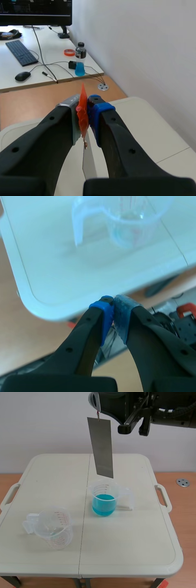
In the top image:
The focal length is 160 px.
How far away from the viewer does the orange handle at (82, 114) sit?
Maybe 4.5in.
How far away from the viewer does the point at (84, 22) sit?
Maybe 53.1in.
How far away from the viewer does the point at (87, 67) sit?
Maybe 46.8in.
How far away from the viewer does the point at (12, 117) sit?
Maybe 30.9in.
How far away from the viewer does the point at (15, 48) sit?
Maybe 49.6in.
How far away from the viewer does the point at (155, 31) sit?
Maybe 28.0in.
